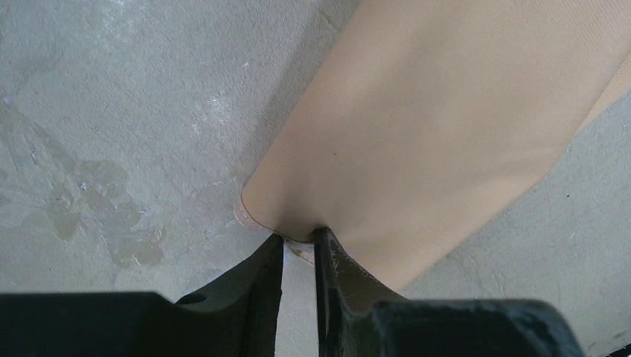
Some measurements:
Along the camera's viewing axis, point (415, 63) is four inches out.
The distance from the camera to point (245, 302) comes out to three inches.
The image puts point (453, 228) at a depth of five inches.
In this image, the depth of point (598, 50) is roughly four inches.
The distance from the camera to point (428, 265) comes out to six inches.
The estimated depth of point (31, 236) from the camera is six inches.
